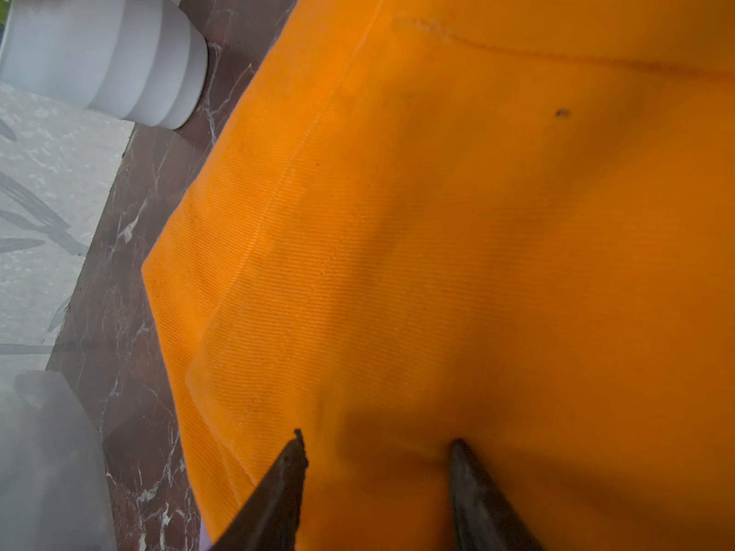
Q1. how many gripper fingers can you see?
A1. there are two gripper fingers in view.

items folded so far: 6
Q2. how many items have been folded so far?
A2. 6 items

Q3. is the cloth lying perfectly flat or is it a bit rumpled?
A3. it's a bit rumpled, with soft folds and an overlapping edge.

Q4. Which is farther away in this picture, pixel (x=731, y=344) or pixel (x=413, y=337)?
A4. Pixel (x=413, y=337) is further.

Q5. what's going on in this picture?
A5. a gripper is reaching over a big piece of orange fabric on a dark marbled surface, with a white ridged pot off to the side.

